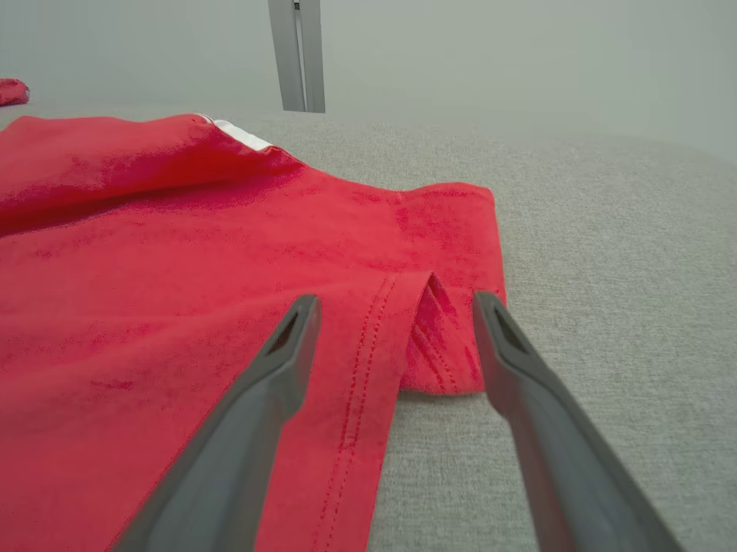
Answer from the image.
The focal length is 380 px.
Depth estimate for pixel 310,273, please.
Approx. 19.6 cm

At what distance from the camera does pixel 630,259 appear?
Approx. 22.6 cm

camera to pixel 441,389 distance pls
Approx. 15.7 cm

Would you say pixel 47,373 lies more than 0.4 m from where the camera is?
No

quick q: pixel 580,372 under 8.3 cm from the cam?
No

